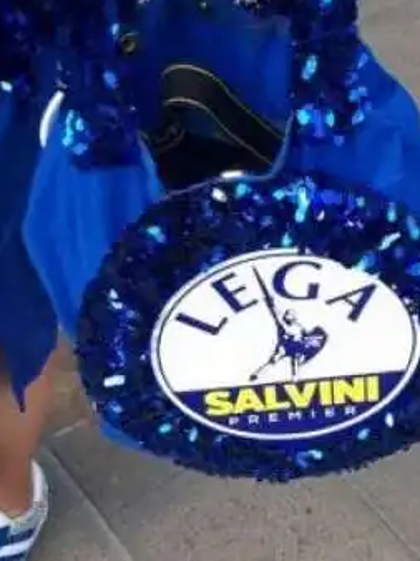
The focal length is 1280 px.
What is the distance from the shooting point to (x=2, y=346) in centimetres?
153

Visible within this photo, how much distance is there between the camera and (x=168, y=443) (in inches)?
45.1

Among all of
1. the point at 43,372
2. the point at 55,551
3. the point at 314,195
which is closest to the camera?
the point at 314,195

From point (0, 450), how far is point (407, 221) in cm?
99

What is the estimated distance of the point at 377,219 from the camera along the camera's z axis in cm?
100

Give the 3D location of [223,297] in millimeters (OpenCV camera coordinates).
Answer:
(11, 14, 1039)

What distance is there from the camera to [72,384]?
7.34ft

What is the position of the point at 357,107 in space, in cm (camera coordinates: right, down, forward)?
(12, -14, 101)

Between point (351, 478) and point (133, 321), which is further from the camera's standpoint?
point (351, 478)

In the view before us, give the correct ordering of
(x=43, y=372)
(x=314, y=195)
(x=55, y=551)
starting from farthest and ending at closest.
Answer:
1. (x=55, y=551)
2. (x=43, y=372)
3. (x=314, y=195)

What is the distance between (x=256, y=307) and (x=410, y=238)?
137mm

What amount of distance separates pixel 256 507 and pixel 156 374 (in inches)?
39.3

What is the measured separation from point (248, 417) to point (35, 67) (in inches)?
14.8

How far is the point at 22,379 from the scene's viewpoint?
1597 mm

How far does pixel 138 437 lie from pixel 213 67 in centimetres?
33

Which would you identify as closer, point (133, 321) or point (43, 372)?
point (133, 321)

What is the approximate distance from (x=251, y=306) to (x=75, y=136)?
0.20m

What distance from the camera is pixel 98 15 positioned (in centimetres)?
97

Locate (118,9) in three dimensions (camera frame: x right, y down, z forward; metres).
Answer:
(-0.07, -0.21, 1.00)

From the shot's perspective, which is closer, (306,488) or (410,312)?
(410,312)

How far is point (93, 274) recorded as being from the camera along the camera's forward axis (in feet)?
3.40

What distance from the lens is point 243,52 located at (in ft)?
3.64

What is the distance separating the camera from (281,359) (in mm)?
1074
